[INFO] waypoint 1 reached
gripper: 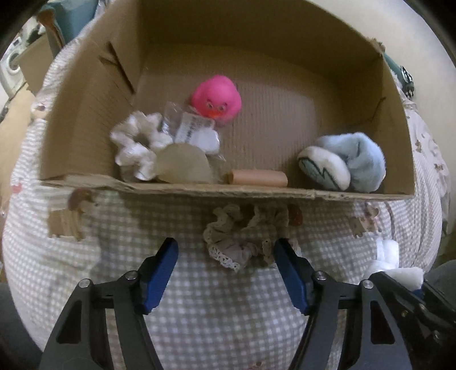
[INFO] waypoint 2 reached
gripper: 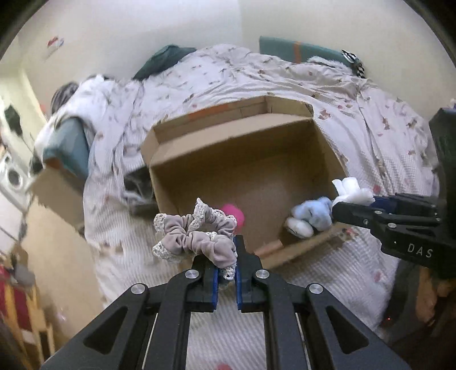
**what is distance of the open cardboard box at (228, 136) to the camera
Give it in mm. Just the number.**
244

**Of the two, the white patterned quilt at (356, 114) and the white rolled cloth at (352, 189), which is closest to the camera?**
white rolled cloth

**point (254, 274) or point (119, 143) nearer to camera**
point (254, 274)

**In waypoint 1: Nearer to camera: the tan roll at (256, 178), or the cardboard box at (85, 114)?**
cardboard box

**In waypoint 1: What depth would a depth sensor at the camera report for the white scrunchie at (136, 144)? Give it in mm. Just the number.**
112

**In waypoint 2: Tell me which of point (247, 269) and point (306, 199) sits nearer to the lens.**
point (247, 269)

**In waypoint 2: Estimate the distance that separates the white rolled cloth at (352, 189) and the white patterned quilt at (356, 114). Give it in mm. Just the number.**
572

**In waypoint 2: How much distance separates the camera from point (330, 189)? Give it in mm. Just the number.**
284

